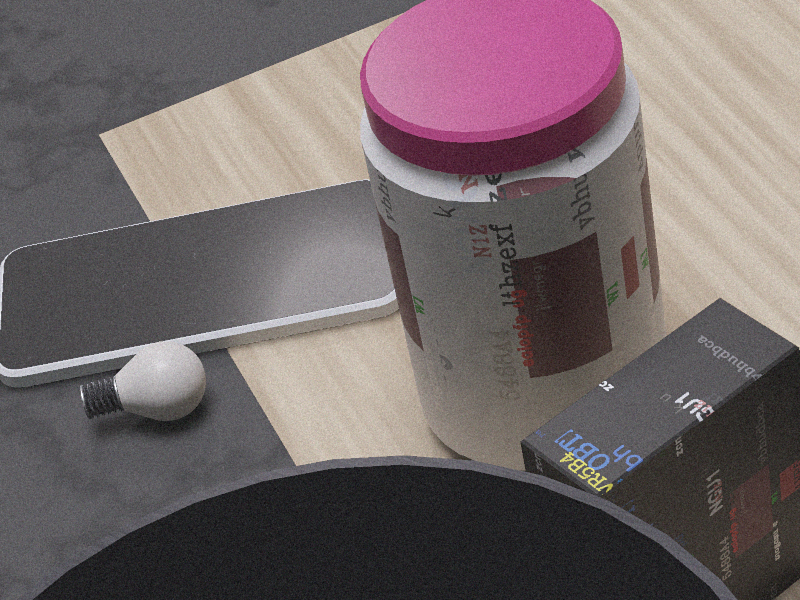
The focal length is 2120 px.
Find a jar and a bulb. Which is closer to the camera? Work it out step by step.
Jar: at (511, 210), depth ≈ 57.2 cm
Bulb: at (150, 385), depth ≈ 67.6 cm
Compare the depths: 57.2 < 67.6
Closer to the camera: jar
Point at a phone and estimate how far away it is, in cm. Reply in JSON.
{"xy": [193, 283], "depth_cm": 72.8}
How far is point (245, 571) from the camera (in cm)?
52.1
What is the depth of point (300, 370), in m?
0.700
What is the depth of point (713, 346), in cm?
54.9
